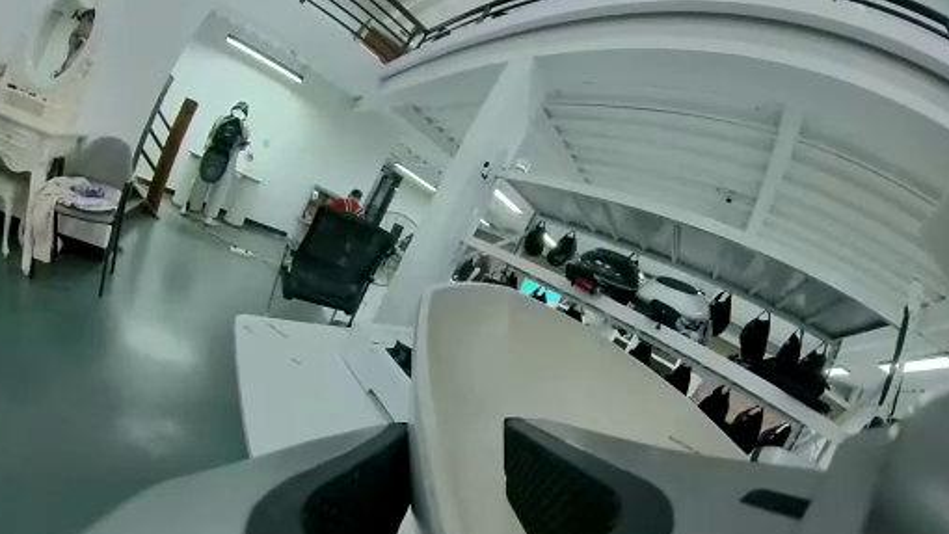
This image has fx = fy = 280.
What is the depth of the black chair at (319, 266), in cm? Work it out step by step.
Actual span ≈ 50.1 cm
Edge pixels: (293, 253), (366, 289)
Apparent span = √((366 − 293)² + (289 − 253)²) = 81 px
Distance = focal length × actual span / apparent span = 280 × 50.1 / 81 = 173.2 cm
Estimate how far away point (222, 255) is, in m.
2.540
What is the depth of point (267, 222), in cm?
380.7
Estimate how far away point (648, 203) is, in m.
0.968
